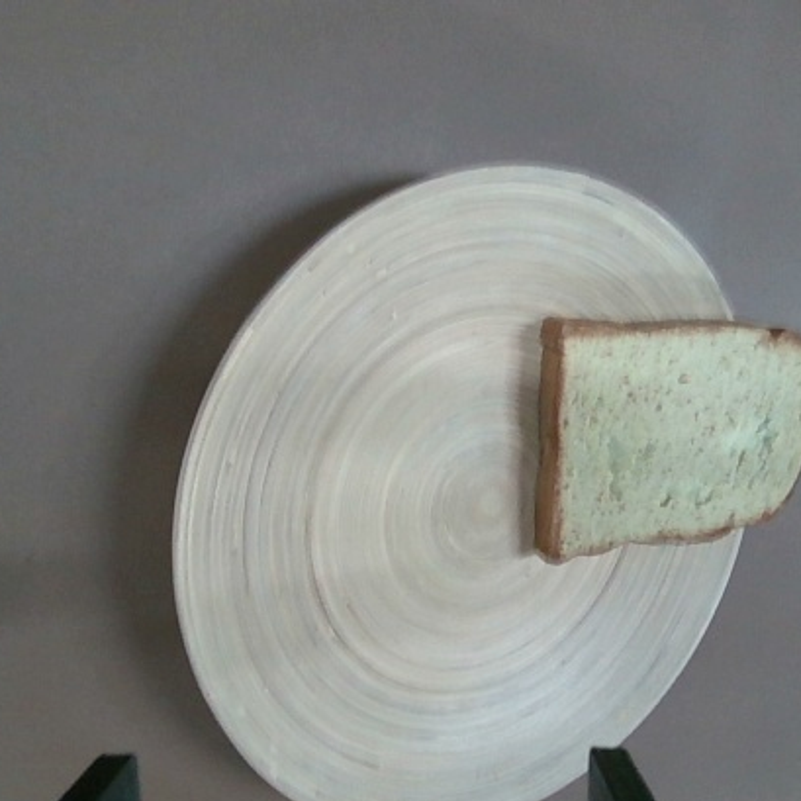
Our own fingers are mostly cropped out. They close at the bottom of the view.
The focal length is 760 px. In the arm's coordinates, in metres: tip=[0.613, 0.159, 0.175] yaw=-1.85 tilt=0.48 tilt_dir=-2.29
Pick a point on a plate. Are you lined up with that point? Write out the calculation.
Plate: pixel (420, 676)
Where the gripper would land: (226, 549)
Gap right in the image ≈ 0.089 m
Gap up in the image ≈ -0.090 m
Image right, in the arm's axes = (cos(yaw), sin(yaw)) = (cos(-1.85), sin(-1.85)) = (-0.276, -0.961)
Image up, in the arm's axes = (-sin(yaw), cos(yaw)) = (0.961, -0.276)
Move = gap right × image right + gap up × image up = 0.089 × (-0.276, -0.961) + (-0.090) × (0.961, -0.276) = (-0.111, -0.061) m
Target = tip + move = (0.613, 0.159) + (-0.111, -0.061) = (0.502, 0.098) m
Length of the move = √((-0.111)² + (-0.061)²) = 0.127 m
Lined up (within 0.02 m)? 0.127 ≥ 0.02, so no
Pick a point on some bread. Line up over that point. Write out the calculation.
Bread: pixel (676, 425)
Where the gripper would land: (226, 549)
Gap right in the image ≈ 0.217 m
Gap up in the image ≈ 0.025 m
Image right, in the arm's axes = (cos(yaw), sin(yaw)) = (cos(-1.85), sin(-1.85)) = (-0.276, -0.961)
Image up, in the arm's axes = (-sin(yaw), cos(yaw)) = (0.961, -0.276)
Move = gap right × image right + gap up × image up = 0.217 × (-0.276, -0.961) + 0.025 × (0.961, -0.276) = (-0.036, -0.215) m
Target = tip + move = (0.613, 0.159) + (-0.036, -0.215) = (0.577, -0.056) m
Length of the move = √((-0.036)² + (-0.215)²) = 0.218 m
Lined up to begin with (within 0.02 m)? 0.218 ≥ 0.02, so no
